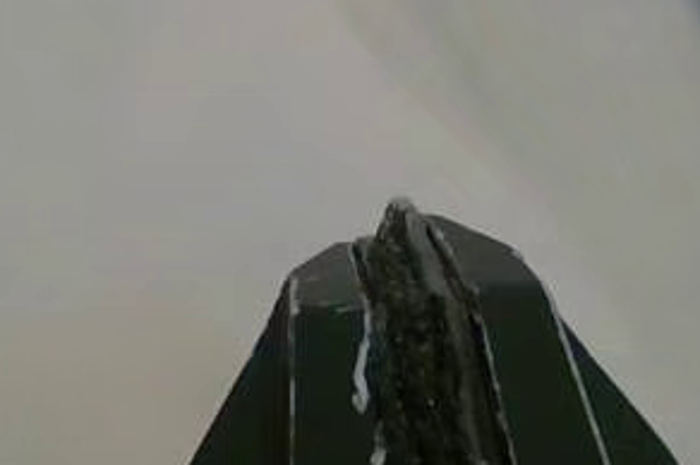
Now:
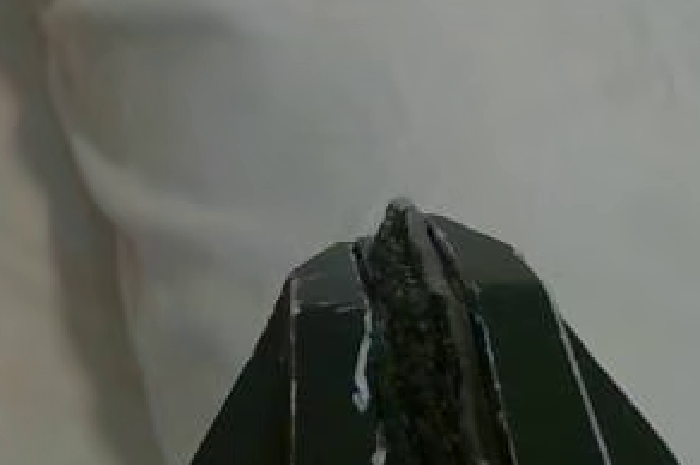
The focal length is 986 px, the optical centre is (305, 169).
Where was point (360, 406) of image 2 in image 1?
on the gripper
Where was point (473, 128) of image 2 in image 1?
out of view
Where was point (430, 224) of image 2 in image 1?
on the gripper
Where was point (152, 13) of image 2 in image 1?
out of view
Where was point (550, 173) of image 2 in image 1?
out of view
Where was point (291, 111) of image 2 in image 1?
out of view
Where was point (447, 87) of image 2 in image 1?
out of view
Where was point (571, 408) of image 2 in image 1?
on the gripper
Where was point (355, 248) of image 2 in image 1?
on the gripper
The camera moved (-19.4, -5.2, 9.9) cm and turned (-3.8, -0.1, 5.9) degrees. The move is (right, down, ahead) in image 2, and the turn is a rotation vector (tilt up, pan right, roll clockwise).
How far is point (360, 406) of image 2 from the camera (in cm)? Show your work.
Same point in image 1: it moves with the camera, so can't triangulate
Depth ~ 7.1 cm
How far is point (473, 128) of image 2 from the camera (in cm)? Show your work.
Same point in image 1: out of view, so can't triangulate
Depth ~ 25.6 cm
